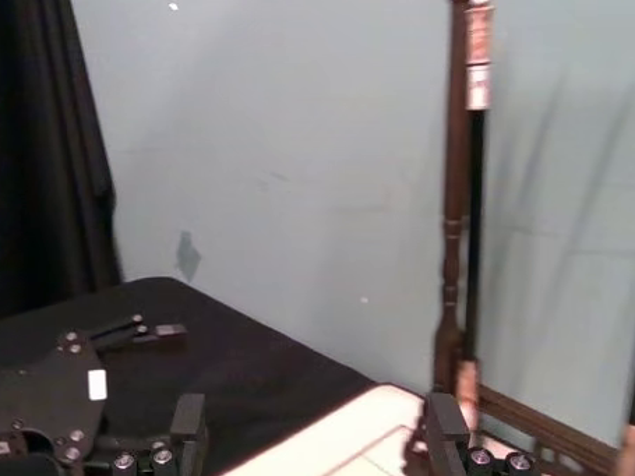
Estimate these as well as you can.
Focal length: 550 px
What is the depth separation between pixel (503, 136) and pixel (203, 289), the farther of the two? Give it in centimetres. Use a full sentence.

Relative to pixel (503, 136), pixel (203, 289) is further back by 37cm.

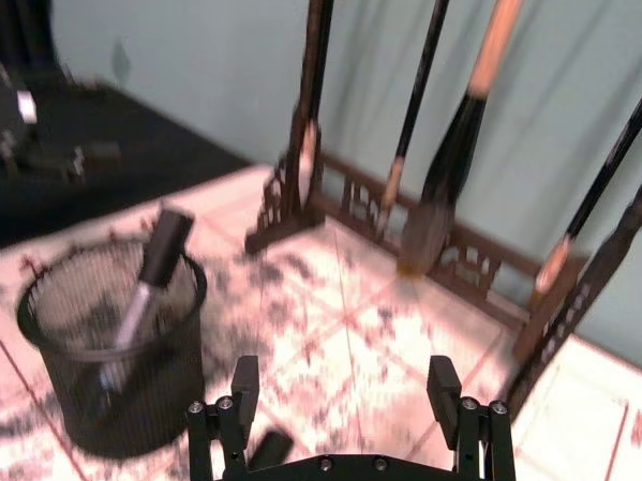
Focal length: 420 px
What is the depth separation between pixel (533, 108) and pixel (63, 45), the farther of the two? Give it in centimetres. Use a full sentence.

Relative to pixel (533, 108), pixel (63, 45) is further back by 48cm.

